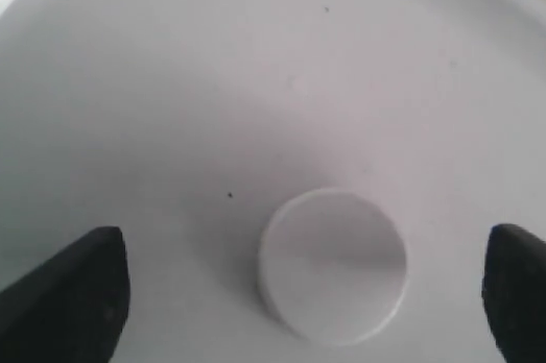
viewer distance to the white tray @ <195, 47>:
16.1 cm
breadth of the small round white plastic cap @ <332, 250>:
4.1 cm
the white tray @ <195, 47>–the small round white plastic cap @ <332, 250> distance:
7.5 cm
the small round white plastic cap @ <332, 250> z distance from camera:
14.3 cm
